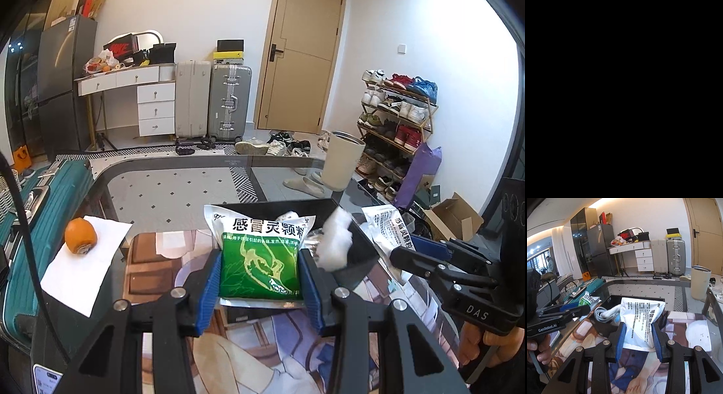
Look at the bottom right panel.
what is the distance from camera to the point at (x=610, y=255) minus the distance to the point at (x=652, y=256) Answer: approximately 1.5 ft
what is the distance from camera to the point at (x=564, y=265) minus the distance to the white sachet at (x=641, y=317) Answer: approximately 9.2 ft
what is the distance from camera to the point at (x=621, y=275) minus the distance to the point at (x=561, y=282) Answer: approximately 2.5 ft
